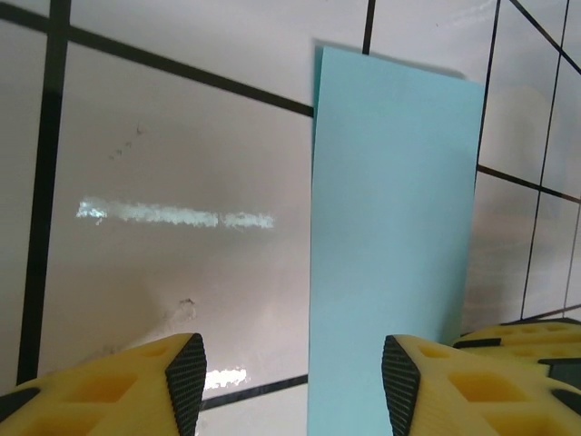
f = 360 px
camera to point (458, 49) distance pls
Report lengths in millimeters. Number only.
180

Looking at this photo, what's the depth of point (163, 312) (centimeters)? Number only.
10.3

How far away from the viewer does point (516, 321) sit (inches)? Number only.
10.3

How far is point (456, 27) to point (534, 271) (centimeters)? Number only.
19.6

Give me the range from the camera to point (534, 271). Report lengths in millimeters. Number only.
273

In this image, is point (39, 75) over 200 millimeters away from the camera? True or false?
False.

